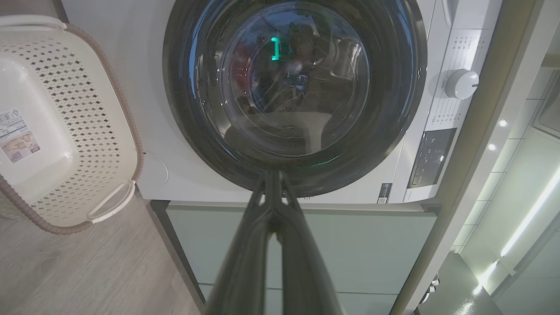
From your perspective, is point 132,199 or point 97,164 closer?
point 97,164

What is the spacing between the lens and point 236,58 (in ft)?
1.438

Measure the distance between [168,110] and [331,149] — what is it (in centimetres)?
37.4

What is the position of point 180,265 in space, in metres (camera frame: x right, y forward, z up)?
(-0.403, 0.872, -0.473)

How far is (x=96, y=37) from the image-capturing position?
0.422 m

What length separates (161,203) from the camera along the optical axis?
2.225ft

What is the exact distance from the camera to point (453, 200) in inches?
21.34

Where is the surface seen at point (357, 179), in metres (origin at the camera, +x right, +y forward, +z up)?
(0.175, 0.480, -0.064)

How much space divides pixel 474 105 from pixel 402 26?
26.9cm

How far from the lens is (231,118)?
1.615 ft

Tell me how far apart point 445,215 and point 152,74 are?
2.621 ft

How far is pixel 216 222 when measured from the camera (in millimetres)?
648

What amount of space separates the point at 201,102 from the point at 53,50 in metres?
0.252

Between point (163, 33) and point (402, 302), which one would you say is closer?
point (163, 33)

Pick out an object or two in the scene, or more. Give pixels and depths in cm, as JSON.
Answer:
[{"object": "door", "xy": [393, 110], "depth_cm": 41.0}]

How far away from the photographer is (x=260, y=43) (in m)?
0.426

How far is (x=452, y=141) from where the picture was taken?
1.596 feet

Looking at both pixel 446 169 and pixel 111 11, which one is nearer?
pixel 111 11
